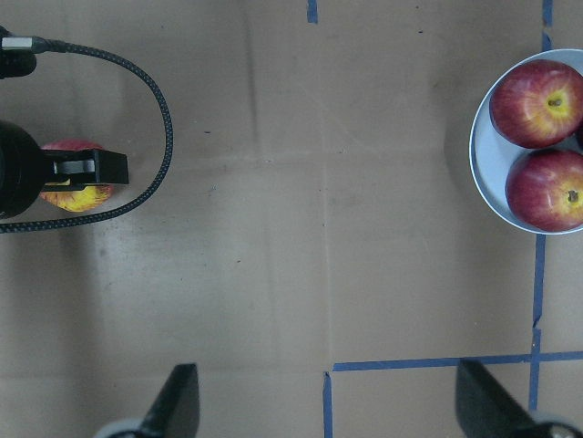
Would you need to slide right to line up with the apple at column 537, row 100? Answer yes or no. Yes
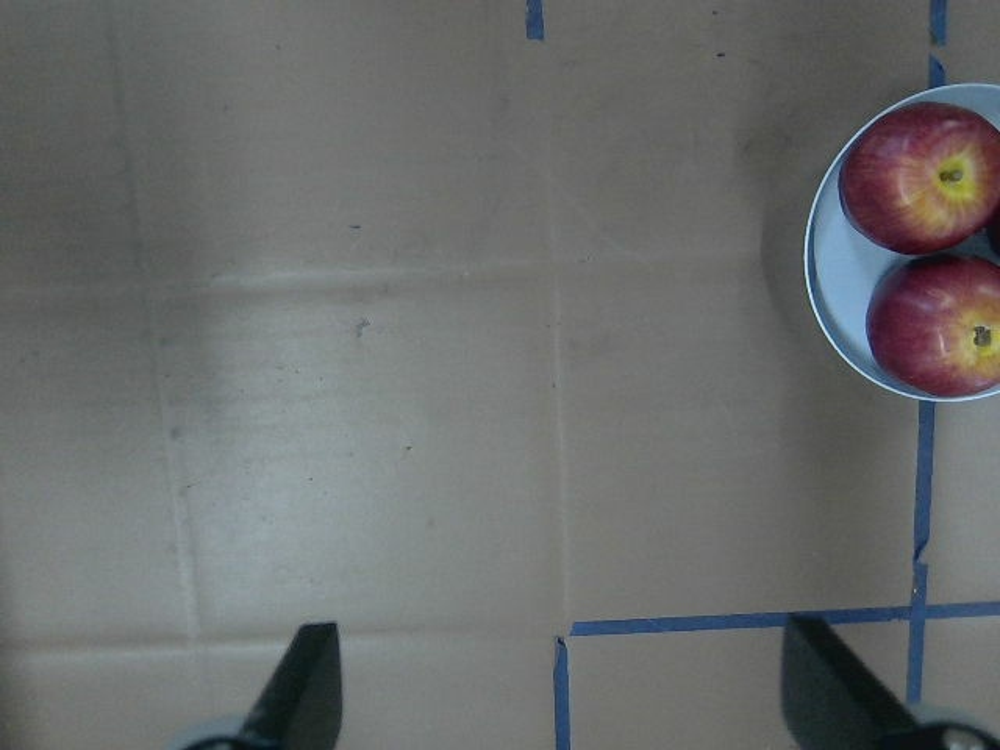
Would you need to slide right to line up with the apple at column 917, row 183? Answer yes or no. Yes
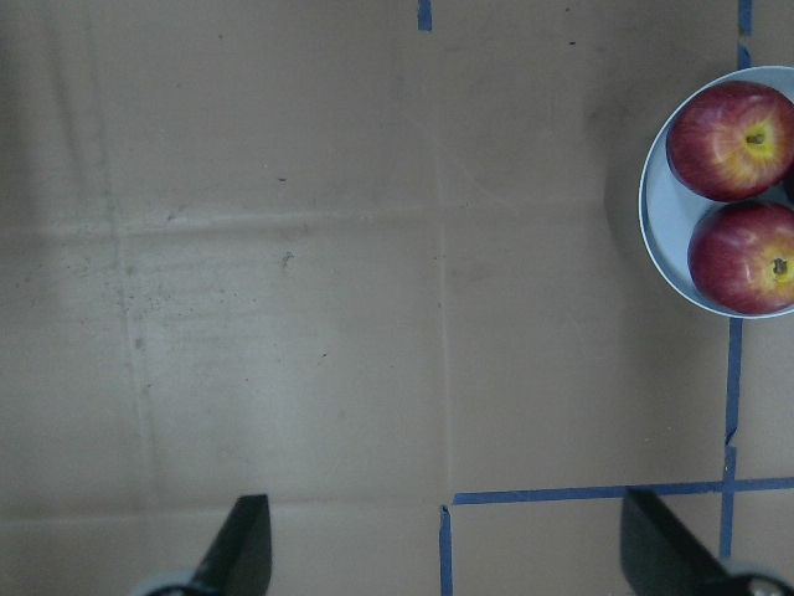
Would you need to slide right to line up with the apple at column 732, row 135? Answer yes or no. Yes
